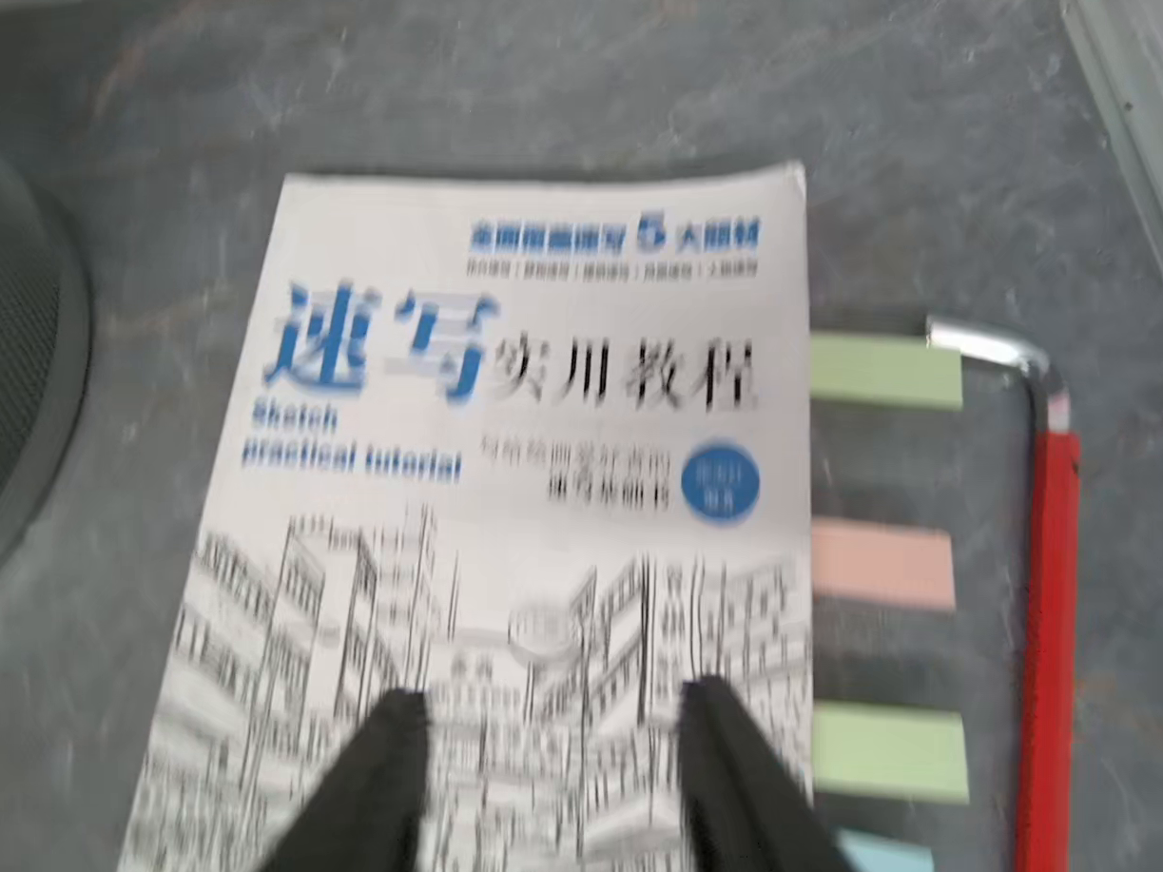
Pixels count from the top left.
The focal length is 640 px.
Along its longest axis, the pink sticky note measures 0.044 m.
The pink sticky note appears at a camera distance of 0.209 m.
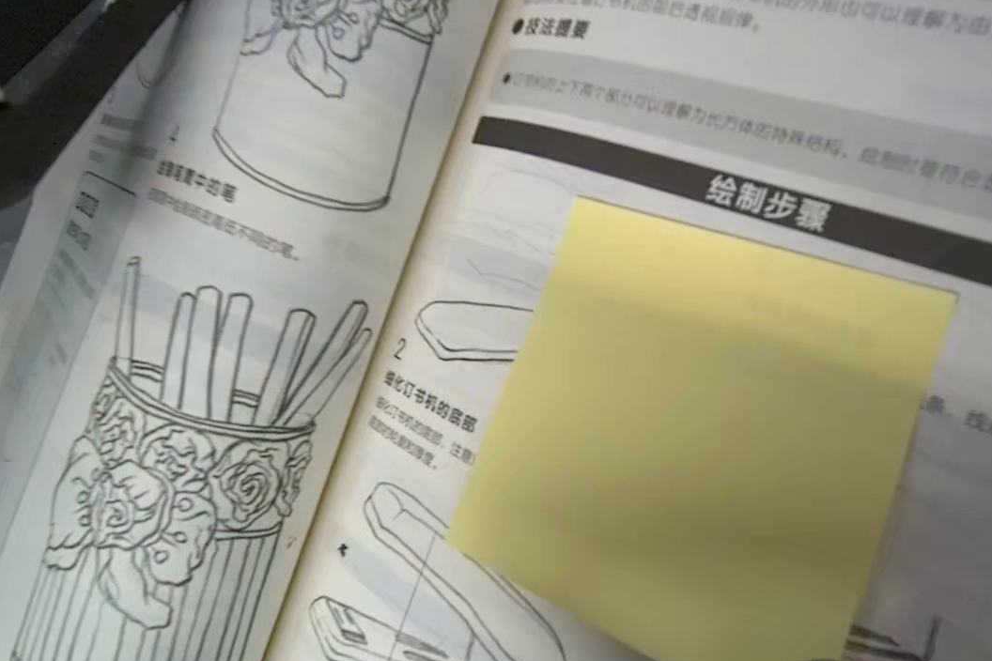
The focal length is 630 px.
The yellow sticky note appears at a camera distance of 0.129 m.
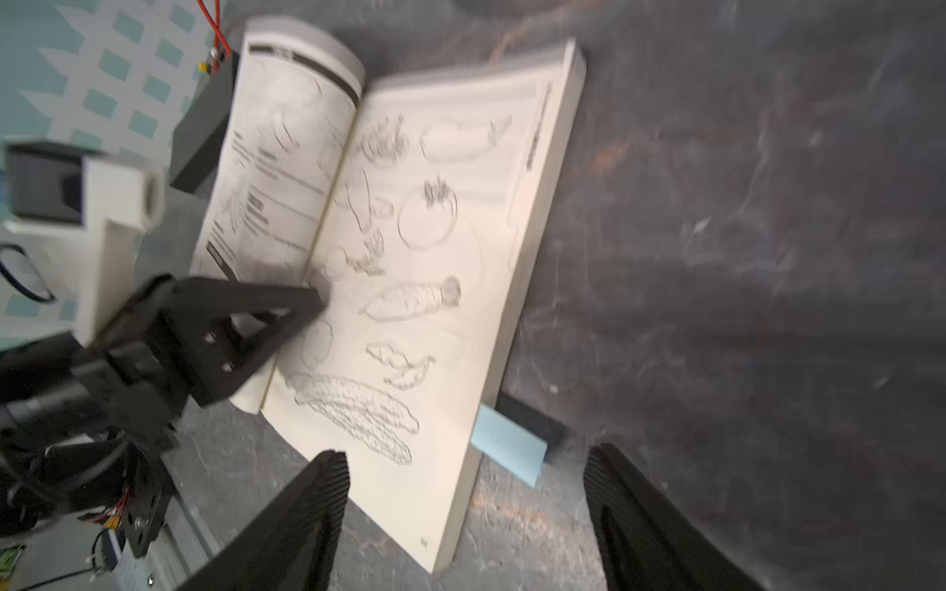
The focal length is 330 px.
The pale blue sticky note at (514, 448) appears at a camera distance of 0.157 m.
